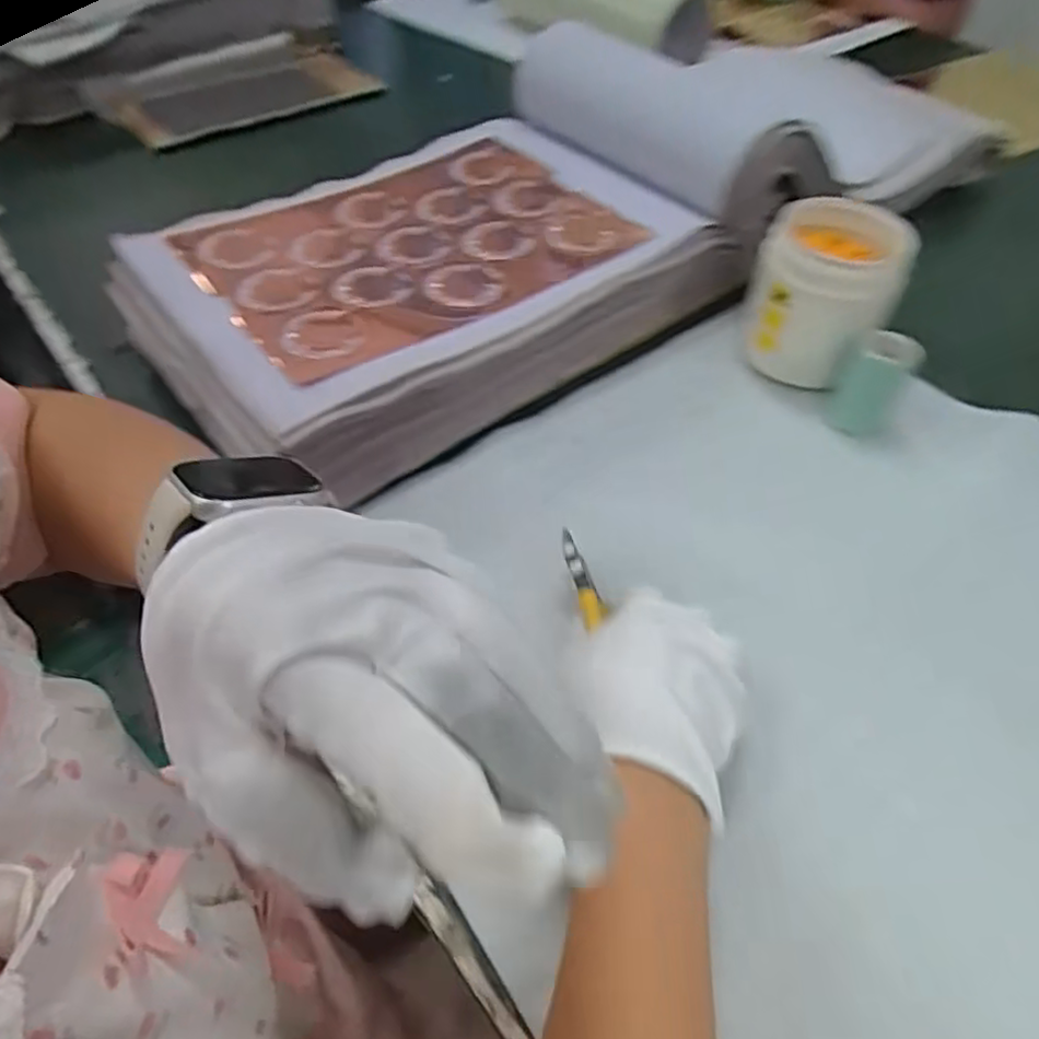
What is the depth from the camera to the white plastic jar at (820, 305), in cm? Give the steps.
Opposite edges: (856, 200), (793, 386)
Real span parallel to the image plane ≈ 14.3 cm
Apparent span = √((856 − 793)² + (386 − 200)²) = 196 px
Focal length ≈ 740 px
Distance = focal length × real span / apparent span = 740 × 14.3 / 196 = 54.0 cm
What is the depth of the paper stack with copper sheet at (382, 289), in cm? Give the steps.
Opposite edges: (176, 396), (722, 230)
Real span parallel to the image plane ≈ 43.9 cm
Apparent span = √((722 − 176)² + (396 − 230)²) = 571 px
Distance = focal length × real span / apparent span = 740 × 43.9 / 571 = 56.9 cm
